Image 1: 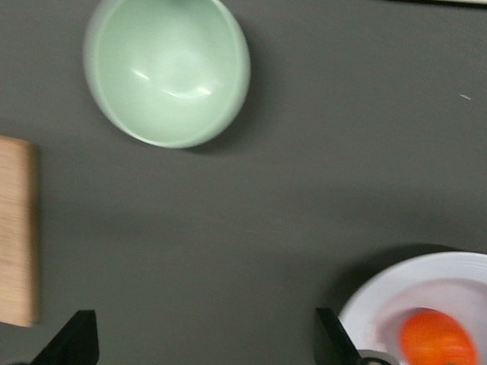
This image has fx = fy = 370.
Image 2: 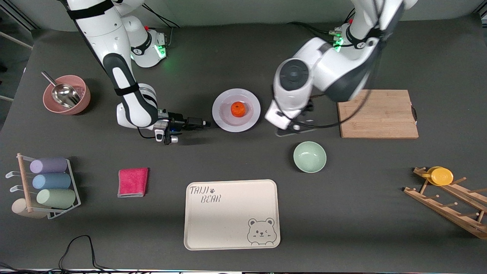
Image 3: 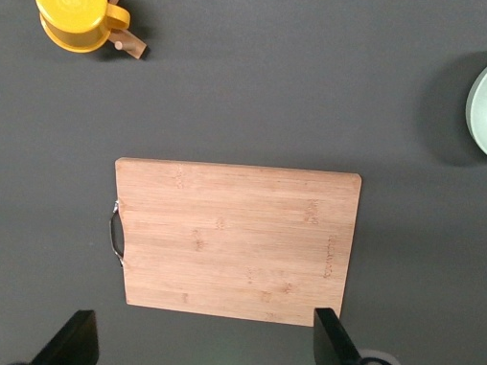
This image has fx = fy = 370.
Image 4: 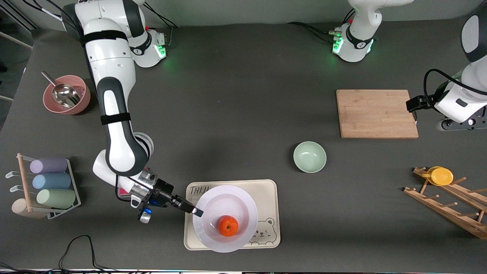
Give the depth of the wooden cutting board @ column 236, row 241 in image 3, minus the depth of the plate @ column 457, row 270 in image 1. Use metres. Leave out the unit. 0.165
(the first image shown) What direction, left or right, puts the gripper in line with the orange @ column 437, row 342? right
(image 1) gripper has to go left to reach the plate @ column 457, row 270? no
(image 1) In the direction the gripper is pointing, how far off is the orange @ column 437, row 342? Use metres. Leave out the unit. 0.191
